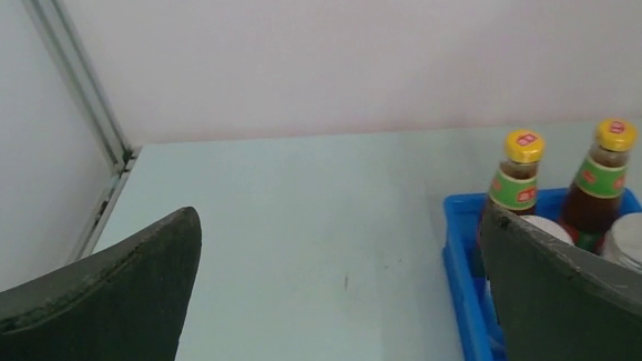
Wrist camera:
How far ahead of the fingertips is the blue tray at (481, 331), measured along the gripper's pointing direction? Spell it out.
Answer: Six centimetres
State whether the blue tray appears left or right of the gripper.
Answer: Right
